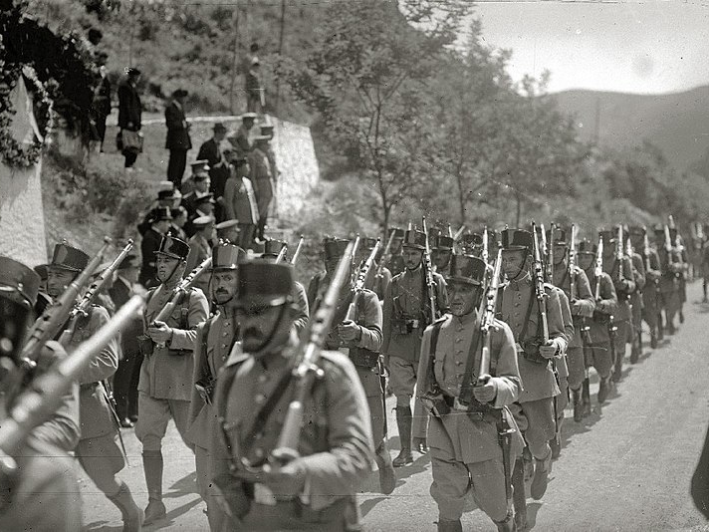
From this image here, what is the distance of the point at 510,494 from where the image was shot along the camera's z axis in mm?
6217

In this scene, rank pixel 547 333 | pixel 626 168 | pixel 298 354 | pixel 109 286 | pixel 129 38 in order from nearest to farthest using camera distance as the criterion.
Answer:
pixel 298 354 → pixel 547 333 → pixel 109 286 → pixel 129 38 → pixel 626 168

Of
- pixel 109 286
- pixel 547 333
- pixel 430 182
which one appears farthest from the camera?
pixel 430 182

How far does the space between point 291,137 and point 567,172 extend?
508cm

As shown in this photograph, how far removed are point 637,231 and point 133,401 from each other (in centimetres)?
1020

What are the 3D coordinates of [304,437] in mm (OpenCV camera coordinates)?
(-223, 762, 4005)

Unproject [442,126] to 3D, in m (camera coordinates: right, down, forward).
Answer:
(1.17, -1.86, 11.98)

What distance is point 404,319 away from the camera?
9255 mm

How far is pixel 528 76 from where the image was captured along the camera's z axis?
12.7 metres

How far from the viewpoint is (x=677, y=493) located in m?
7.85

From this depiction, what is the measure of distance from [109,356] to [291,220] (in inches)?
374

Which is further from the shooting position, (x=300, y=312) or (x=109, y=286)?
(x=109, y=286)

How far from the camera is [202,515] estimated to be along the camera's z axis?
7402mm

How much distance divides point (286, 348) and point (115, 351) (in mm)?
2760

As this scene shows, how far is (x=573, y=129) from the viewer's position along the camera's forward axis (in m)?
17.1

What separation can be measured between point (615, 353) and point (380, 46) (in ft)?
18.6

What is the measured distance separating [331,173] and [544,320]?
25.3 feet

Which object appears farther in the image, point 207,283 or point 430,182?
point 430,182

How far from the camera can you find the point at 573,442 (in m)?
9.86

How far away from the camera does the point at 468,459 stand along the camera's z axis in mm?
5961

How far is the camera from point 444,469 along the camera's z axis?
19.8 feet

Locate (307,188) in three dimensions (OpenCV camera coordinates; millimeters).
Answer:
(-828, -1352, 15802)

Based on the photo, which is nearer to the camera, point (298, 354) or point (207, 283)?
point (298, 354)
